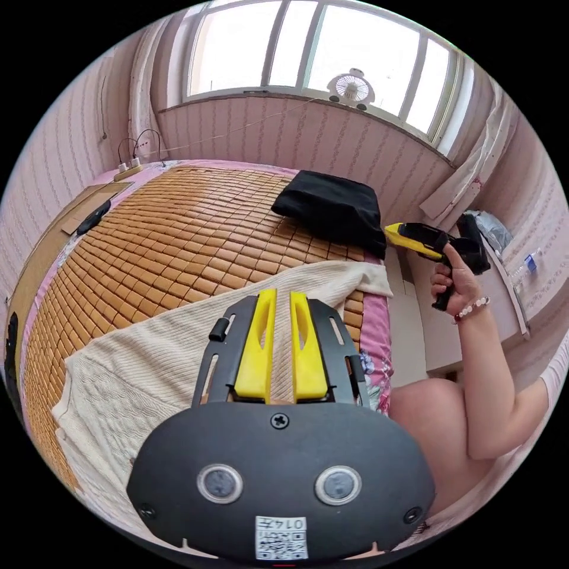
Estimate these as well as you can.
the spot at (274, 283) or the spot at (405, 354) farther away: The spot at (405, 354)
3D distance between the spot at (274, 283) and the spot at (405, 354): 52.2 inches
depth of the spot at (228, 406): 1.9 inches
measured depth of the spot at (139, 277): 12.5 inches
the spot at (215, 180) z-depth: 24.2 inches
